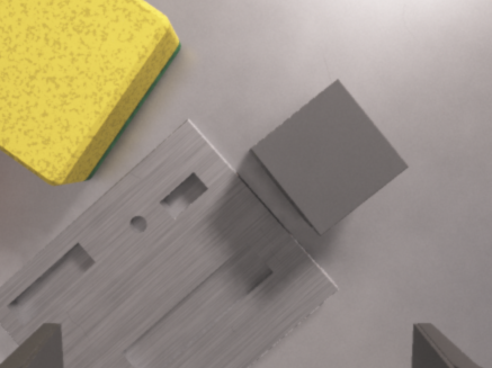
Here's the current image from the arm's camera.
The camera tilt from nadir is 4 deg.
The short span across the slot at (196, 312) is 0.016 metres.
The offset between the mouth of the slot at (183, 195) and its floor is 0.010 metres.
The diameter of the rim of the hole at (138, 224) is 0.007 metres.
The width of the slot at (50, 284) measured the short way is 0.011 metres.
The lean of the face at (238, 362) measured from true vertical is 90 deg.
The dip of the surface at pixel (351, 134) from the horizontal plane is 0 deg.
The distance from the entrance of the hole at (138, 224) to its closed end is 0.005 metres.
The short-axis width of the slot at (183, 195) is 0.009 metres.
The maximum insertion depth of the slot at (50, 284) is 0.007 metres.
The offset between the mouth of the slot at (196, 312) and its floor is 0.004 metres.
